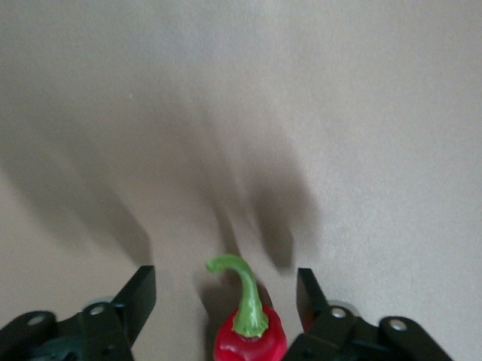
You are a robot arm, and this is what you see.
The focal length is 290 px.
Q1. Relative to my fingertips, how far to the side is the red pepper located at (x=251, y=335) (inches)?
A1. right 0.6

